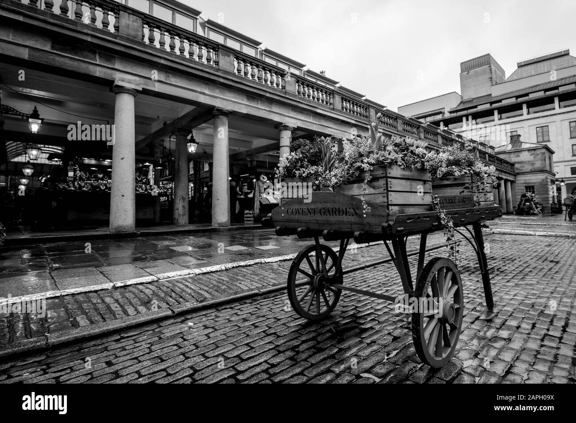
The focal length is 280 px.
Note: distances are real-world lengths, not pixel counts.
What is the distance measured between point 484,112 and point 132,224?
2540 inches

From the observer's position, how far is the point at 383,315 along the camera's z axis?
9.96 feet

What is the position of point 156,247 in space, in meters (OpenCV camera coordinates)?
(-3.40, 0.92, 7.21)

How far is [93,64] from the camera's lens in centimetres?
830

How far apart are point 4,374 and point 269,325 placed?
1983 mm

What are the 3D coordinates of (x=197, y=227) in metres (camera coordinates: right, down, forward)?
(-3.58, 0.62, 11.10)

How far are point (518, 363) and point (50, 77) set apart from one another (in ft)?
45.4

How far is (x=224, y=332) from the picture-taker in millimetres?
2633

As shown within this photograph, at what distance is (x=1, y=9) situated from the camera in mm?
6988

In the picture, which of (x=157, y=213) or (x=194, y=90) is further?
(x=157, y=213)

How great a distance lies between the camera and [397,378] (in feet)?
6.06

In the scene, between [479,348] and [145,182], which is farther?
[145,182]

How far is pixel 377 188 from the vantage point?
215 cm

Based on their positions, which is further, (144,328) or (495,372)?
(144,328)

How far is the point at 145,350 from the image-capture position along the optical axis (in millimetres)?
2289

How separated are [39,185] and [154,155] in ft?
32.4

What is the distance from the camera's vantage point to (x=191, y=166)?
2628 cm

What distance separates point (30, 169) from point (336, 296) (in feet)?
71.1

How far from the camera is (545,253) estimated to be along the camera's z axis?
6.65 meters

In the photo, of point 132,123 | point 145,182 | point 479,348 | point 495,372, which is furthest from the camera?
point 145,182

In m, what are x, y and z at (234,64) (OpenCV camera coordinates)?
(-2.22, -6.11, 11.60)

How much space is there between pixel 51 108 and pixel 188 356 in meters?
15.4

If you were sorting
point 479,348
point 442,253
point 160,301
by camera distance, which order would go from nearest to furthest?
point 479,348
point 160,301
point 442,253
